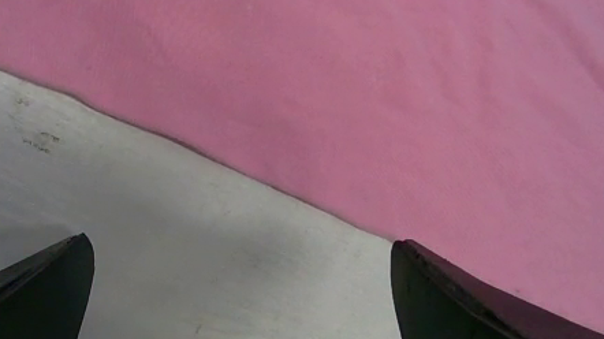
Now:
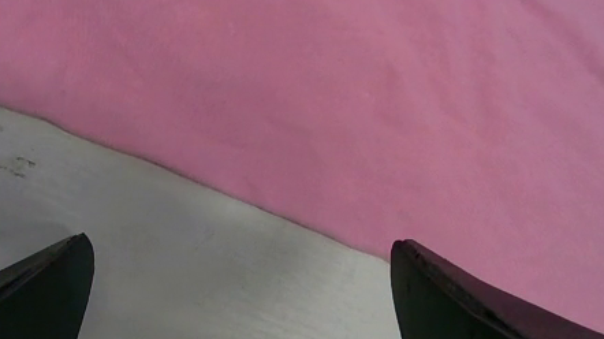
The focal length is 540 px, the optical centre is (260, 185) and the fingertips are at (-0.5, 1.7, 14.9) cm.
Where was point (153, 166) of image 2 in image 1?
[173, 144]
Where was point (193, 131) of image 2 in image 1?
[212, 110]
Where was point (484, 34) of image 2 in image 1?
[483, 23]
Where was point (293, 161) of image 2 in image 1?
[305, 142]
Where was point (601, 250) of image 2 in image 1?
[590, 236]
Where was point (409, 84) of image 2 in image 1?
[413, 69]
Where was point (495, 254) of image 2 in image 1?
[492, 237]
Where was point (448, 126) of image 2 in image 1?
[450, 111]
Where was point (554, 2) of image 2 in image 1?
out of view
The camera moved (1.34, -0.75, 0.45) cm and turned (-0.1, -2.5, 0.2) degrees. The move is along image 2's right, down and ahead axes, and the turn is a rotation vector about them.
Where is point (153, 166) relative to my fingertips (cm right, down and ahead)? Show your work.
Same point in image 1: (173, 144)
Lens distortion: small
Without the rotation = (173, 144) rotated by (0.1, 2.5, -0.2) degrees = (197, 144)
Parallax in x = 197 - 153 = 44 px
Pixels from centre = 197 - 260 = -63 px
Depth = (focal length × move right - pixels from centre × move ahead) / parallax = (540 × 1.34 - (-63) × 0.45) / 44 = (723.6 - (-28.35)) / 44 = 751.95 / 44 = 17.1 cm
Right of the camera = (x - centre x) × depth / focal length = (153 - 260) × 17.1 / 540 = -3.4 cm
Down from the camera = (y - centre y) × depth / focal length = (166 - 185) × 17.1 / 540 = -0.6 cm
From the fingertips = (right, down, depth) - fingertips = (-3.4, -0.6, 17.1) - (-0.5, 1.7, 14.9) = (-2.9, -2.3, 2.2) cm
Is that point where the fingertips would close? no
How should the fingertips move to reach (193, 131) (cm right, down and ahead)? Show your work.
Same point in image 1: (212, 110)
Lens distortion: small
Without the rotation = (212, 110) rotated by (0.1, 2.5, -0.2) degrees = (235, 109)
Parallax in x = 235 - 193 = 42 px
Pixels from centre = 235 - 260 = -25 px
Depth = (focal length × move right - pixels from centre × move ahead) / parallax = (540 × 1.34 - (-25) × 0.45) / 42 = (723.6 - (-11.25)) / 42 = 734.85 / 42 = 17.5 cm
Right of the camera = (x - centre x) × depth / focal length = (193 - 260) × 17.5 / 540 = -2.2 cm
Down from the camera = (y - centre y) × depth / focal length = (131 - 185) × 17.5 / 540 = -1.8 cm
From the fingertips = (right, down, depth) - fingertips = (-2.2, -1.8, 17.5) - (-0.5, 1.7, 14.9) = (-1.7, -3.5, 2.6) cm
Is that point where the fingertips would close? no
